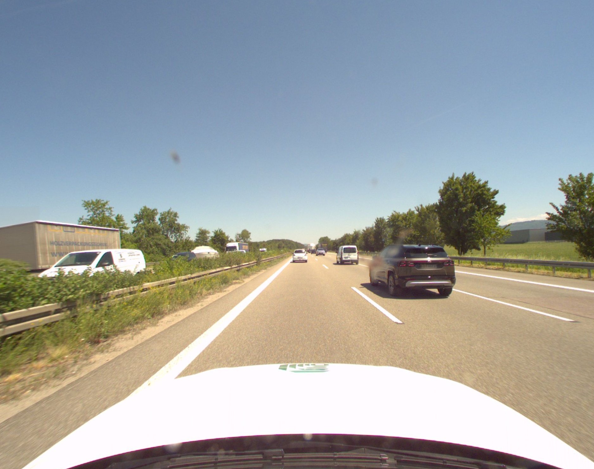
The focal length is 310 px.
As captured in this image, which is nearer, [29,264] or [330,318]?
[330,318]

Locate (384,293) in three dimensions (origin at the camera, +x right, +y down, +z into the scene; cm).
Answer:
(292, 198, 1021)

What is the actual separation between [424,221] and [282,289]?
40.6 m

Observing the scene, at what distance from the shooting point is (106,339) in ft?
17.3

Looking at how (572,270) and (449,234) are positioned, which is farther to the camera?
(449,234)

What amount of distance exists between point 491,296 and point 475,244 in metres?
27.3

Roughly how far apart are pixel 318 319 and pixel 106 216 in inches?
1789

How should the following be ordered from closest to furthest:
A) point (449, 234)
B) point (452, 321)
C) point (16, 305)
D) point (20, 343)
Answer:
point (20, 343) → point (16, 305) → point (452, 321) → point (449, 234)

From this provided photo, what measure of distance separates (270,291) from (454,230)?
2977 cm

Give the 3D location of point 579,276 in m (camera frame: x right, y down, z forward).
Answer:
(13.44, 2.01, 14.46)

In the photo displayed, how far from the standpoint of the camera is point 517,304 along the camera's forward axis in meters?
8.00

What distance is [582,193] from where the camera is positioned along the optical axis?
19783mm

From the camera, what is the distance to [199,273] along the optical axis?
37.3 feet

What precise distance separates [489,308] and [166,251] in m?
57.8

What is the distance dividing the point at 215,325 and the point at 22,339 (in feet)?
9.52

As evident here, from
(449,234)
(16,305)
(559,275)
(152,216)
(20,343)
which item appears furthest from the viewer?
(152,216)

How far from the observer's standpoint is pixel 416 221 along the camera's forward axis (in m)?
49.2

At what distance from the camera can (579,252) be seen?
2027 cm

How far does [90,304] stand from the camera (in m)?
5.36

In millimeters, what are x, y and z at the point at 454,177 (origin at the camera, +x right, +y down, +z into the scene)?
(18930, -6647, 37013)

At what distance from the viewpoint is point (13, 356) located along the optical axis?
388 cm

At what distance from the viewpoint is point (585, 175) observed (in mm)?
20079

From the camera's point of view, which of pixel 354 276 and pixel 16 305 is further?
pixel 354 276
